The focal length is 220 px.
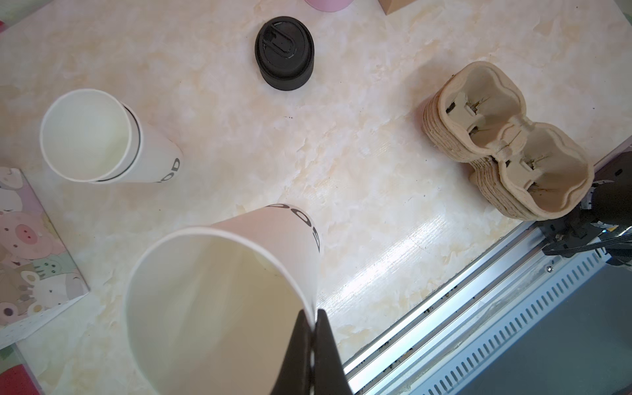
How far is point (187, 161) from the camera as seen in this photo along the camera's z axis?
0.348 metres

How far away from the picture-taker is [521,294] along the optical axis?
1.162 feet

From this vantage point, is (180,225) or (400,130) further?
(400,130)

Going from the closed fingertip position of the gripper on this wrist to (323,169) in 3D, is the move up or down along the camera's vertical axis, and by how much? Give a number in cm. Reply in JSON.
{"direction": "up", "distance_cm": 8.7}

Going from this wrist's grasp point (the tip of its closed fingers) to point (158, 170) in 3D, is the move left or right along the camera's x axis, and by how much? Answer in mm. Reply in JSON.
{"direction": "left", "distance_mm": 202}

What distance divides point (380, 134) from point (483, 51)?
22.7 centimetres

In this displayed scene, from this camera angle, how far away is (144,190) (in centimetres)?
34.3

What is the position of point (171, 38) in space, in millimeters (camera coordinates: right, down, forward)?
(-225, -235, 357)

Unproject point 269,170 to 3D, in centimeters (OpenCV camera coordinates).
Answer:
(-6.7, -3.4, 35.2)

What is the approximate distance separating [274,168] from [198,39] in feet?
0.765

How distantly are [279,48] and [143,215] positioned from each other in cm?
31.5

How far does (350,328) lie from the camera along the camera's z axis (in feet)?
1.130

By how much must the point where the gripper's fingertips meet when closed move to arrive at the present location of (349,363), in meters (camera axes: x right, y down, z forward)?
(0.058, 0.196, 0.246)

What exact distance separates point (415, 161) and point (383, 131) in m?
0.068

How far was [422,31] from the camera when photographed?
0.375 metres

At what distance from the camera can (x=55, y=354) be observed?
0.325 meters

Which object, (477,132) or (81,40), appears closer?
(477,132)

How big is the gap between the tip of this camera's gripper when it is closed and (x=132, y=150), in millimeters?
251

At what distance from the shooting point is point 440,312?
35.0cm

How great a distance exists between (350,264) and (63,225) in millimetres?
442

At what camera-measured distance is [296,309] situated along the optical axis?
0.464 ft

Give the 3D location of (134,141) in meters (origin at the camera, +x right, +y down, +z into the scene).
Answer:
(-0.186, -0.051, 0.233)

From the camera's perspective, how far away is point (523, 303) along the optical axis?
1.160ft

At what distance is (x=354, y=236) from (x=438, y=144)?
17.7 cm
